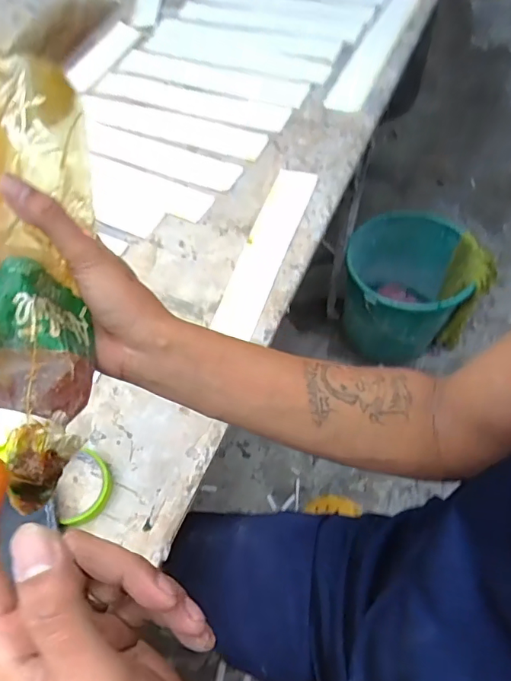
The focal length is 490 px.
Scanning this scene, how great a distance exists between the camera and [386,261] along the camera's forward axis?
4.059ft

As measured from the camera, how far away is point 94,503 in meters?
0.517

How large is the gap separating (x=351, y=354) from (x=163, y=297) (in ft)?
2.270

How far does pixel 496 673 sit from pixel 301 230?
57.9 centimetres

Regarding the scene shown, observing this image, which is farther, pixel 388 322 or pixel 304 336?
pixel 304 336

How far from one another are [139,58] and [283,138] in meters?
0.358

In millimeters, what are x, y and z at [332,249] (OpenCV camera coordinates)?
(186, -219, 1276)

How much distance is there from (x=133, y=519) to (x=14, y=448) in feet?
0.942

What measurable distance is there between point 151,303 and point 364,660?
0.311 m

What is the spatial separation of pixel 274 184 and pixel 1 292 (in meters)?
0.585

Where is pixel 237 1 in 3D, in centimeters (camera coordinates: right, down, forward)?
(-4.3, -68.2, 108.3)

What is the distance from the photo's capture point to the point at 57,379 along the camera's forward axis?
281 millimetres

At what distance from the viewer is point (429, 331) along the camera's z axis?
112.5 cm

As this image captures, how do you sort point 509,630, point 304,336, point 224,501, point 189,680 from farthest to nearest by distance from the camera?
point 304,336 → point 224,501 → point 189,680 → point 509,630

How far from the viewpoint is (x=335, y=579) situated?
18.82 inches

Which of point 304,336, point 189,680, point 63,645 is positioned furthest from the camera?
point 304,336

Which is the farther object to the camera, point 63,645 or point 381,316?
point 381,316

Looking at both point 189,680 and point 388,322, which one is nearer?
point 189,680

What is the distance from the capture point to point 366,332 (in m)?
1.142

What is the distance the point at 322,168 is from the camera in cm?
78.0

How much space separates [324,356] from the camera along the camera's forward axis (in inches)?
51.87

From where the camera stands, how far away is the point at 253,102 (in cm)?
91.5

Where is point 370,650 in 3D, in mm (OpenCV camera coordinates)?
(86, 232, 353)
